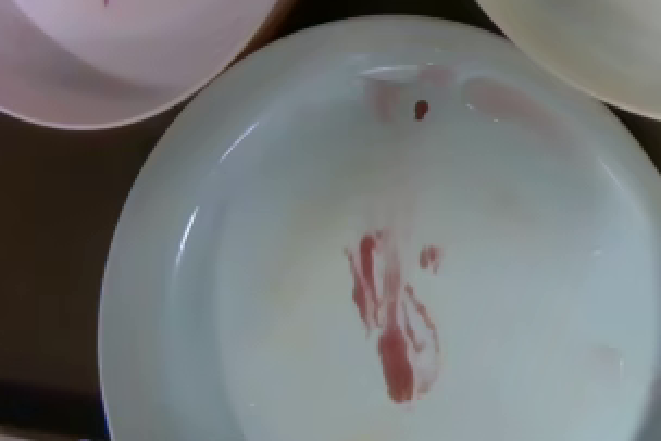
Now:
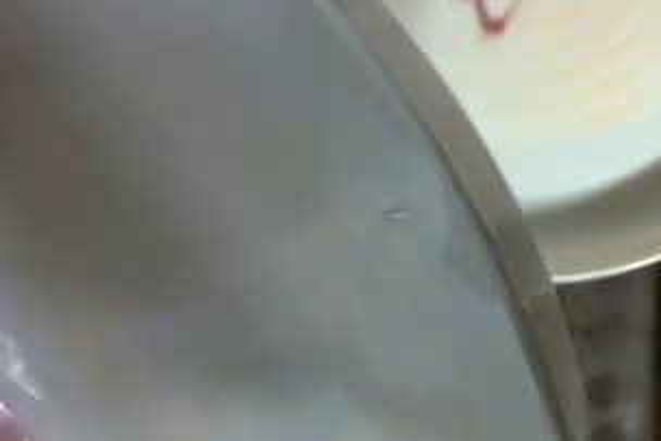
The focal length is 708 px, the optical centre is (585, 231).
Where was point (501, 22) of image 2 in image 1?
out of view
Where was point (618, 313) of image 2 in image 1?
out of view
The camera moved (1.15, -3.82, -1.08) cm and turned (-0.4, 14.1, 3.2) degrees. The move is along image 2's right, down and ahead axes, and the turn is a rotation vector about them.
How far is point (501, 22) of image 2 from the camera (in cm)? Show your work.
Match in image 1: out of view, so can't triangulate
Depth ≈ 18.8 cm
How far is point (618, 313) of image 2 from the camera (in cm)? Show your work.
Match in image 1: out of view, so can't triangulate
Depth ≈ 21.0 cm
